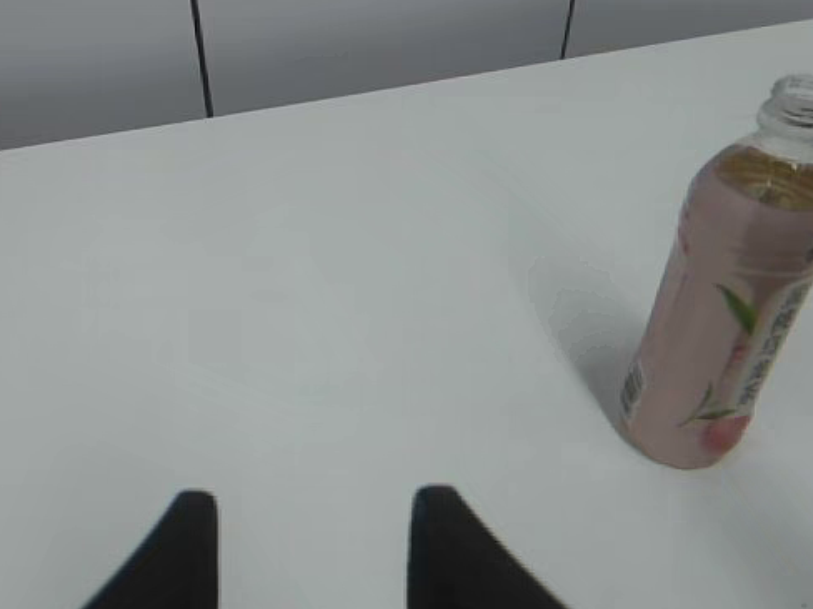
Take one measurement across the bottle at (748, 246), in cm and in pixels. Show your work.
True size ≈ 19.9 cm
Edge pixels: (675, 467), (806, 75)
Size in the image = √((806 - 675)² + (467 - 75)²) = 413 px
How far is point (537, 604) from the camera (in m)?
0.087
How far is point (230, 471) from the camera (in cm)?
44.2
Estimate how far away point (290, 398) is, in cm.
47.8
